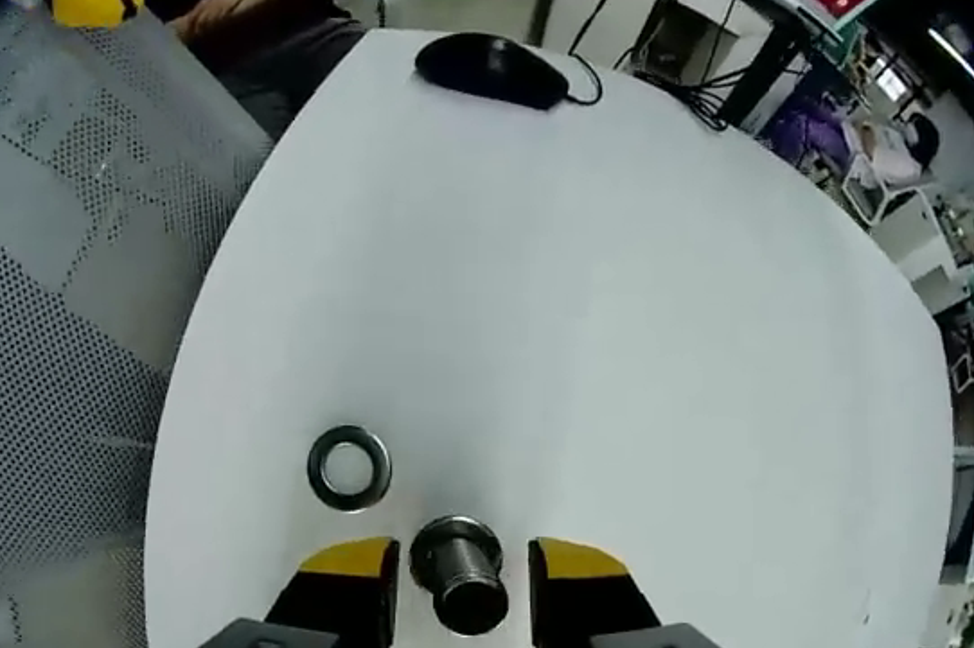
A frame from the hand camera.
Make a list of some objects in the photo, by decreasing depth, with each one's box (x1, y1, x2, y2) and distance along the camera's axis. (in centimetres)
black computer mouse: [415, 32, 570, 109]; 19.8 cm
black metal ring: [307, 425, 392, 512]; 15.7 cm
dark metal bolt: [410, 517, 509, 635]; 10.4 cm

